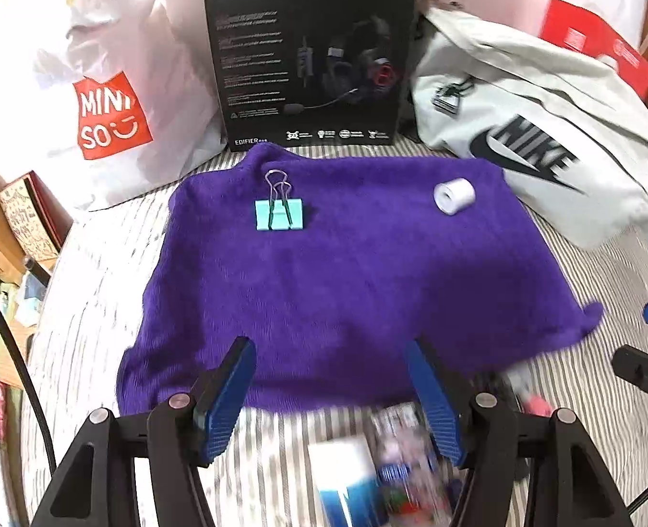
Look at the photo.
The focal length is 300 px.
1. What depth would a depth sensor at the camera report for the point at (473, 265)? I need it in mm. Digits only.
241
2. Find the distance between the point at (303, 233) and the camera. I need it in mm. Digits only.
260
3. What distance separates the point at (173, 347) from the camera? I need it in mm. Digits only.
177
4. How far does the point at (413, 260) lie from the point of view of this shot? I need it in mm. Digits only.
243
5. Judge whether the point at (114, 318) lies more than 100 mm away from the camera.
Yes
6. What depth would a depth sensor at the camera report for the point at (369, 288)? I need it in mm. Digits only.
229
